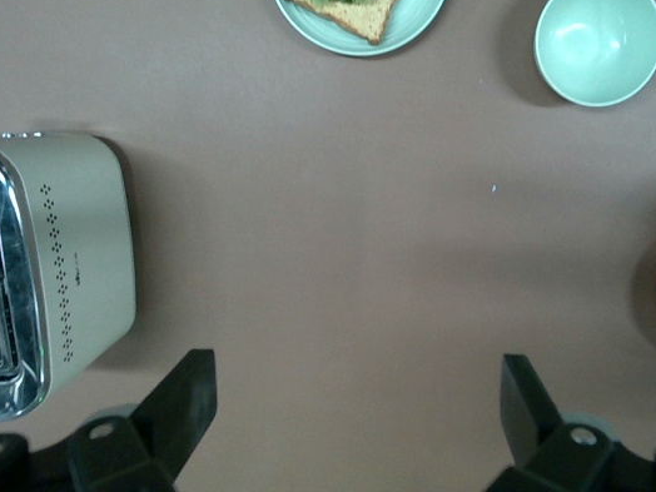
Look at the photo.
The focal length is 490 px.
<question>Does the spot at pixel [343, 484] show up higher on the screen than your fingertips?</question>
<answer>No.</answer>
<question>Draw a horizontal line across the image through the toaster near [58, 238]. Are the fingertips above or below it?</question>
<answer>The fingertips appear below the toaster near [58, 238] in the image.</answer>
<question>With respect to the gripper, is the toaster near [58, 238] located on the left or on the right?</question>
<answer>I'd say left.</answer>
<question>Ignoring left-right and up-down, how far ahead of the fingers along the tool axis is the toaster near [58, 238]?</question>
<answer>Roughly 274 millimetres ahead of the tips.</answer>
